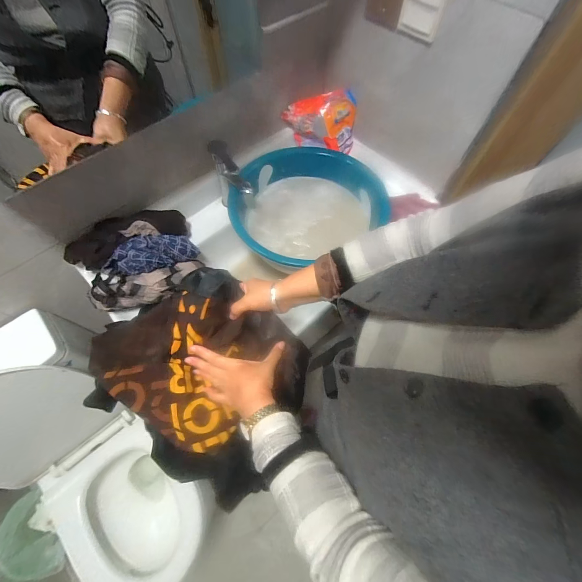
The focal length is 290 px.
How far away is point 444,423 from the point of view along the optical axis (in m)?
0.192

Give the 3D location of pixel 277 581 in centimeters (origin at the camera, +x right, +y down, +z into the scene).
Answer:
(-4.8, 105.5, 106.2)

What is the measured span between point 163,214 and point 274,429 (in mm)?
564

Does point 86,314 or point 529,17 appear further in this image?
point 86,314

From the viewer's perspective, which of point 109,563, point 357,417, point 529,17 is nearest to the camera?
point 357,417

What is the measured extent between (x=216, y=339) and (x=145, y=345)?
170mm

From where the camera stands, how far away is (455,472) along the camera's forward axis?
0.587 feet

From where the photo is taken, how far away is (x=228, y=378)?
500 millimetres

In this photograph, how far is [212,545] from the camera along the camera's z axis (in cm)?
112.3

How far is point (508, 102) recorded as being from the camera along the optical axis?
0.660 m

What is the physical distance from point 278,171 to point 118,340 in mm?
572

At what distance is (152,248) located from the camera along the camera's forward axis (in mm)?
652

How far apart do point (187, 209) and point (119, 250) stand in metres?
0.219

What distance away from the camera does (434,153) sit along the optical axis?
2.340 feet

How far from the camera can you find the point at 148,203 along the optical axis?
73.3cm

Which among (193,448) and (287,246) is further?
(287,246)

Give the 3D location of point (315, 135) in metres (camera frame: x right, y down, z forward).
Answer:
(0.071, -0.449, 0.845)

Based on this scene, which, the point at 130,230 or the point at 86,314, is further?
the point at 86,314

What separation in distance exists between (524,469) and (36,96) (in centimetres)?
116.9

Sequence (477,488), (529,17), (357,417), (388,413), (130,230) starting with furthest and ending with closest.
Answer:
(130,230)
(529,17)
(357,417)
(388,413)
(477,488)

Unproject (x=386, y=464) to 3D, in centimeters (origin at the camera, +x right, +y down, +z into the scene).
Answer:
(7.5, 13.6, 22.9)

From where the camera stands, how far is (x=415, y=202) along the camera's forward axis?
816 millimetres

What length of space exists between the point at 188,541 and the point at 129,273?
80.9 cm
